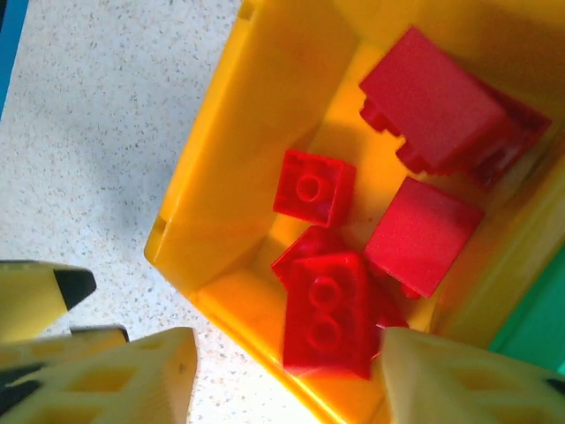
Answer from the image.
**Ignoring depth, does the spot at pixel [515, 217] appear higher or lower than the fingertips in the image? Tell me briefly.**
In the image, the spot at pixel [515, 217] appears higher than the fingertips.

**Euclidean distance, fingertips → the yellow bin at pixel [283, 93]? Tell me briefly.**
That's about 4.0 inches.

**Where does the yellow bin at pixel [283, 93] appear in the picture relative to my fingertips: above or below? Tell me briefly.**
In the picture, the yellow bin at pixel [283, 93] is above the fingertips.

